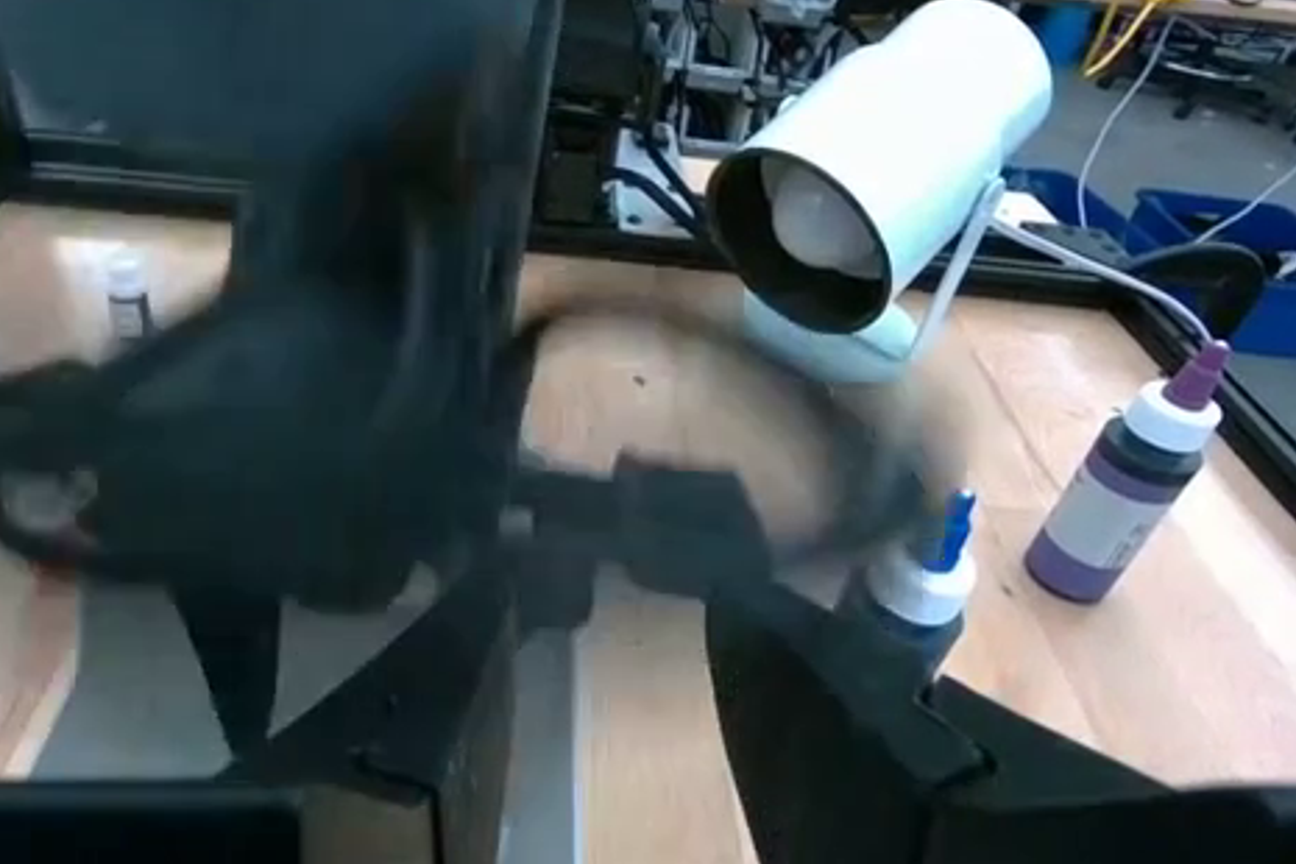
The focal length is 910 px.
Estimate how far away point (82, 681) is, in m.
0.30
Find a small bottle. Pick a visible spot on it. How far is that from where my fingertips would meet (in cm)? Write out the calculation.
Where the fingertips would meet: at (614, 595), depth ≈ 10.9 cm
Small bottle: at (1144, 461), depth ≈ 33.3 cm
Ahead = object depth − fingertip depth = 33.3 − 10.9 = 22.4 cm
Right of the fingertips ≈ 21.9 cm
Down from the fingertips ≈ -1.1 cm
Straight-line distance = √(ahead² + right² + down²) = √(22.4² + 21.9² + (-1.1)²) = 31.3 cm
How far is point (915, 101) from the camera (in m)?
0.41
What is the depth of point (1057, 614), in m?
0.37
